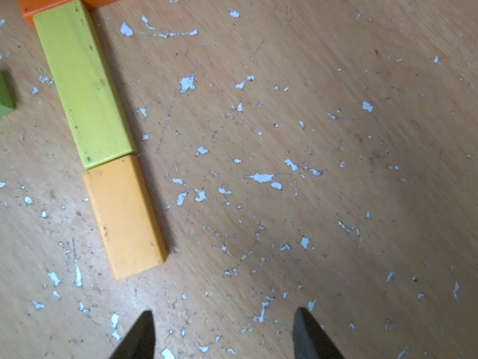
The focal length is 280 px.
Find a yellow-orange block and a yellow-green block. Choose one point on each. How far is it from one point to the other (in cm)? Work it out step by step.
Yellow-orange block: at (123, 217), depth ≈ 15.4 cm
Yellow-green block: at (82, 84), depth ≈ 16.0 cm
Gap in the image plane ≈ 7.5 cm
Depth gap = 16.0 − 15.4 = 0.6 cm
Distance = √(gap in the image plane² + depth gap²) = √(7.5² + 0.6²) = 7.5 cm
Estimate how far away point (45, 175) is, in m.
0.17
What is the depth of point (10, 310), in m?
0.16
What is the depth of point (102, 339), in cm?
16.4
